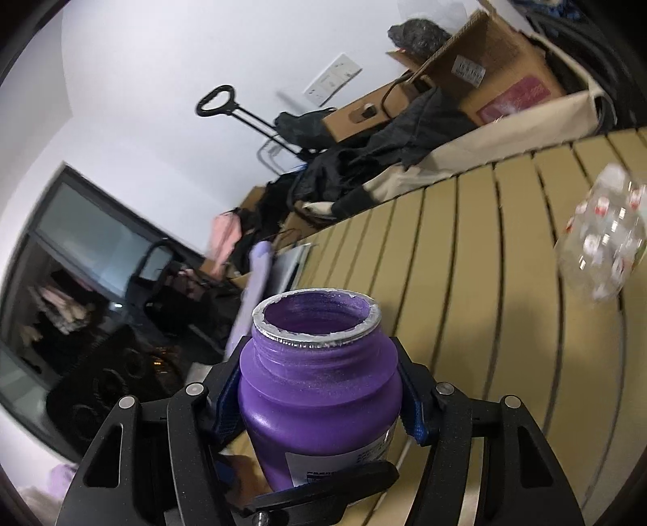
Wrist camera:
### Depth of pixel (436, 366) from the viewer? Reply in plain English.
In camera coordinates, pixel (436, 366) has a depth of 19.4 cm.

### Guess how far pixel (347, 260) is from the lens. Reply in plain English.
Along the camera's viewing axis, pixel (347, 260) is 40.9 cm out.

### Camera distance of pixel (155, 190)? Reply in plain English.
From the lens, pixel (155, 190) is about 152.3 cm away.

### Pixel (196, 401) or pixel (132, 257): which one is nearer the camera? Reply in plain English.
Between pixel (196, 401) and pixel (132, 257), the lens is nearest to pixel (196, 401).

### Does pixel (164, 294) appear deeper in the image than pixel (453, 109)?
Yes

